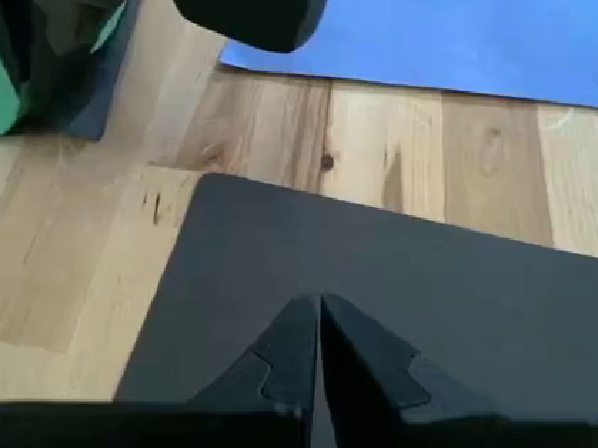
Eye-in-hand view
Of the point at (x=79, y=410) and the point at (x=2, y=36), the shallower in depth is the point at (x=79, y=410).
Seen from the camera, of the point at (x=533, y=146) and the point at (x=191, y=318) the further one is the point at (x=533, y=146).
Seen from the camera, the point at (x=67, y=40) lies at a depth of 16.1 cm.
